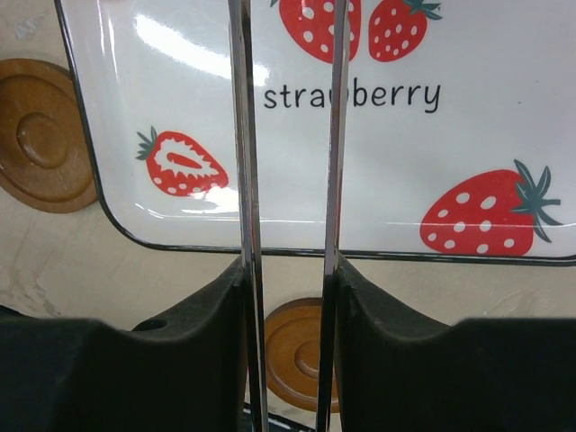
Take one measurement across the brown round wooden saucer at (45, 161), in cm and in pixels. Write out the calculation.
Actual size ≈ 10.8 cm
Edges: (48, 63), (48, 211)
Apparent size = 211 - 63 = 148 px
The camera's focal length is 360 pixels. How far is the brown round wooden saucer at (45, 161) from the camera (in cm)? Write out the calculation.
Depth = focal length × actual size / apparent size = 360 × 10.8 / 148 = 26.3 cm
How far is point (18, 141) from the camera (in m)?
0.257
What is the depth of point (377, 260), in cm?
25.9
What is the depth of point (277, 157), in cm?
23.8
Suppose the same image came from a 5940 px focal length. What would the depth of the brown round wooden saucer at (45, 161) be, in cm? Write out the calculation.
Depth = focal length × actual size / apparent size = 5940 × 10.8 / 148 = 433.5 cm
